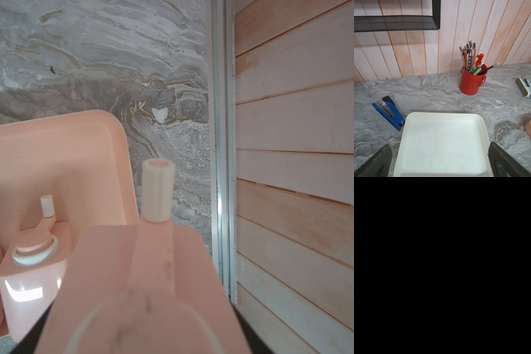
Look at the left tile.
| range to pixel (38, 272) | 0.138 m. |
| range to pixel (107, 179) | 0.229 m. |
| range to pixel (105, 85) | 0.216 m. |
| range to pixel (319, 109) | 0.254 m. |
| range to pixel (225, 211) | 0.348 m. |
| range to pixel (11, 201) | 0.185 m. |
